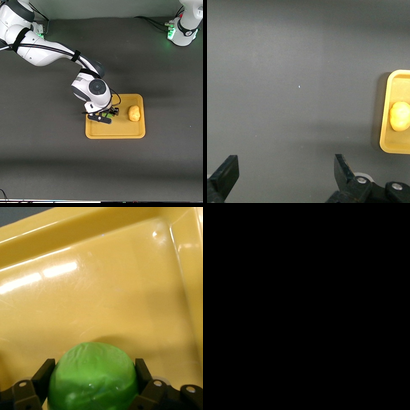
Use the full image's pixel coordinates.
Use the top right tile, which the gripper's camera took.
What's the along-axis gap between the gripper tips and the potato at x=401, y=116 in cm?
31.3 cm.
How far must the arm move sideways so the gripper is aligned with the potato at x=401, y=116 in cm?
Right 31.6 cm.
